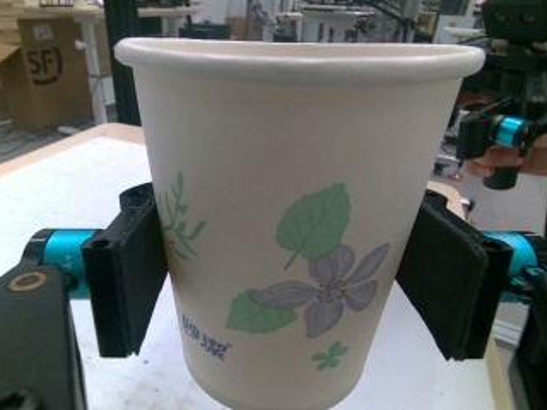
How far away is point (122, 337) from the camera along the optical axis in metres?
0.075

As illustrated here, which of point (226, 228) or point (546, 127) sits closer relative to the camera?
point (226, 228)

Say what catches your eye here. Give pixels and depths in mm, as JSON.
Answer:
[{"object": "white paper cup", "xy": [293, 197], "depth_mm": 65}]

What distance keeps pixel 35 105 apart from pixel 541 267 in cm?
260.2

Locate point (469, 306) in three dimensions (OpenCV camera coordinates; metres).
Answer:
(0.039, 0.020, 0.077)

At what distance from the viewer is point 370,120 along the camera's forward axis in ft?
0.197

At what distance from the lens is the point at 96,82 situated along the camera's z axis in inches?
77.76

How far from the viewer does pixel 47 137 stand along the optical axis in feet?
7.064

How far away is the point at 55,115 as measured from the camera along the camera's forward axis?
2.252 meters

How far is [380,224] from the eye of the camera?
74 millimetres

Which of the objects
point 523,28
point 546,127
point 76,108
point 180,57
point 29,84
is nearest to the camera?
point 180,57

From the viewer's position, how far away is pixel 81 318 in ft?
0.813

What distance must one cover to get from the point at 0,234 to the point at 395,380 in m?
0.343

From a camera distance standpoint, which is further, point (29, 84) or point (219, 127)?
point (29, 84)

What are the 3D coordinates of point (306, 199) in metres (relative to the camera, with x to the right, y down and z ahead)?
(0.006, -0.001, 0.065)

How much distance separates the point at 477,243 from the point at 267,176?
0.044 m

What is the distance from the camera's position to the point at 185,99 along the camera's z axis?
0.061 m

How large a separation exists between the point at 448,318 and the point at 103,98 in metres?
2.273
